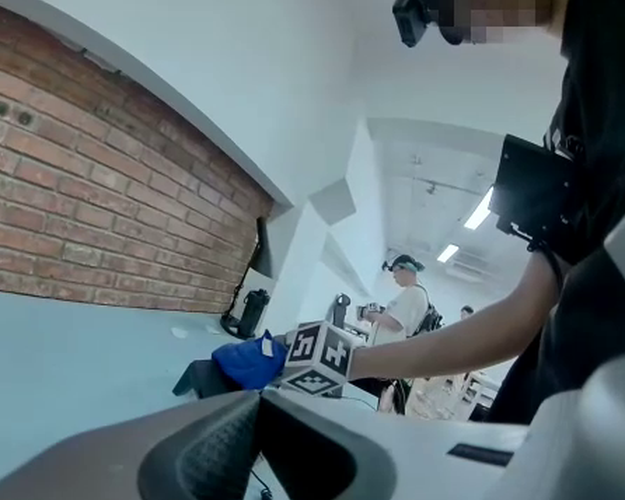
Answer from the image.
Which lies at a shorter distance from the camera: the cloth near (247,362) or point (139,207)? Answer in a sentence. Looking at the cloth near (247,362) and point (139,207), what sits nearer the lens is the cloth near (247,362).
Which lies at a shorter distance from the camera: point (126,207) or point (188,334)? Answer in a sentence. Looking at point (126,207) and point (188,334), what sits nearer the lens is point (126,207).
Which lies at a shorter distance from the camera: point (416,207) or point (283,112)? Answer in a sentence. Looking at point (416,207) and point (283,112), what sits nearer the lens is point (283,112).
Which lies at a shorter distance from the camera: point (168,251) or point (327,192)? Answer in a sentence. Looking at point (168,251) and point (327,192), what sits nearer the lens is point (168,251).
